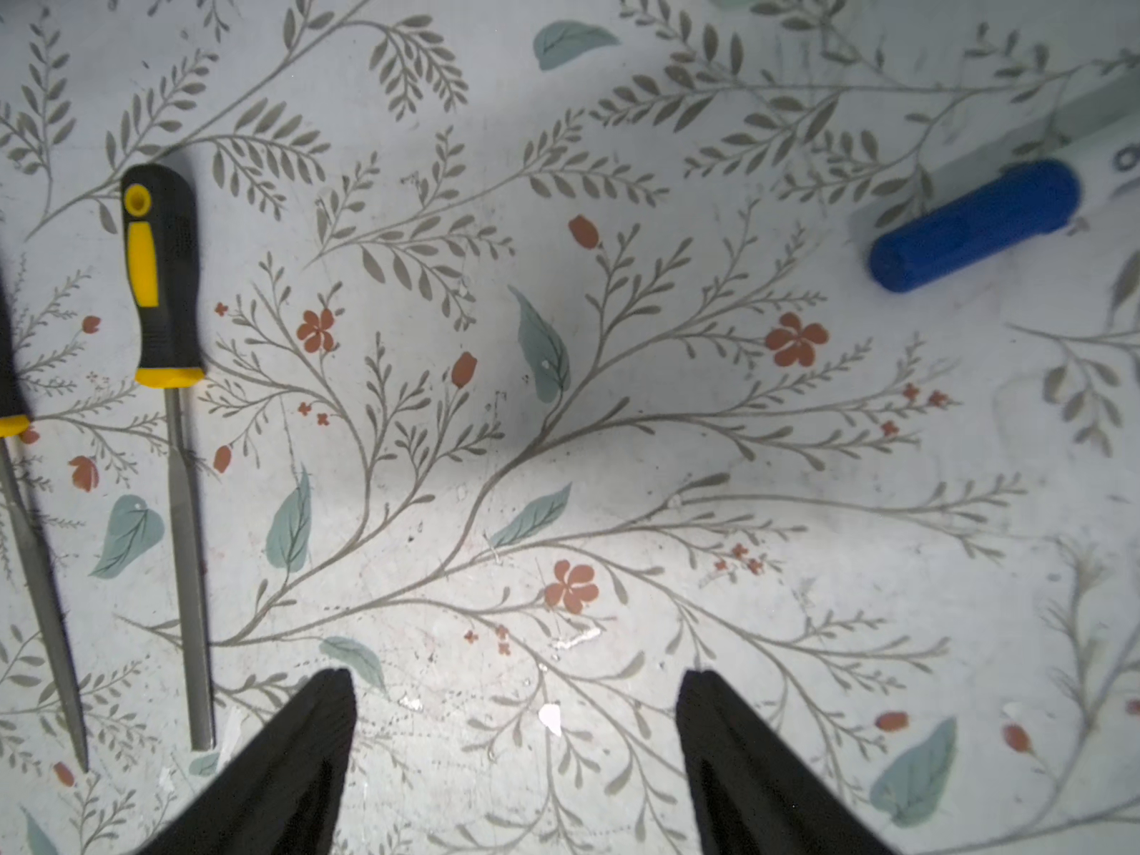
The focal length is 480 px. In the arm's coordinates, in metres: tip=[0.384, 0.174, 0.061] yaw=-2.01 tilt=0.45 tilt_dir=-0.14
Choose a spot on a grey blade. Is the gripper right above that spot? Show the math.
Grey blade: pixel (33, 552)
Spot straight below the gripper: (548, 590)
Offset right in the image ≈ -0.180 m
Offset up in the image ≈ 0.003 m
Image right, in the arm's axes = (cos(yaw), sin(yaw)) = (cos(-2.01), sin(-2.01)) = (-0.425, -0.905)
Image up, in the arm's axes = (-sin(yaw), cos(yaw)) = (0.905, -0.425)
Move = offset right × image right + offset up × image up = -0.180 × (-0.425, -0.905) + 0.003 × (0.905, -0.425) = (0.079, 0.162) m
Goal = tip + move = (0.384, 0.174) + (0.079, 0.162) = (0.463, 0.336) m
Length of the move = √(0.079² + 0.162²) = 0.180 m
Lined up (within 0.02 m)? 0.180 ≥ 0.02, so no
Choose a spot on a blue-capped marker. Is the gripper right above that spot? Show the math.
Blue-capped marker: pixel (1039, 194)
Spot straight below the gripper: (548, 590)
Offset right in the image ≈ 0.115 m
Offset up in the image ≈ 0.099 m
Image right, in the arm's axes = (cos(yaw), sin(yaw)) = (cos(-2.01), sin(-2.01)) = (-0.425, -0.905)
Image up, in the arm's axes = (-sin(yaw), cos(yaw)) = (0.905, -0.425)
Move = offset right × image right + offset up × image up = 0.115 × (-0.425, -0.905) + 0.099 × (0.905, -0.425) = (0.041, -0.146) m
Goal = tip + move = (0.384, 0.174) + (0.041, -0.146) = (0.425, 0.028) m
Length of the move = √(0.041² + (-0.146)²) = 0.152 m
Lined up (within 0.02 m)? 0.152 ≥ 0.02, so no
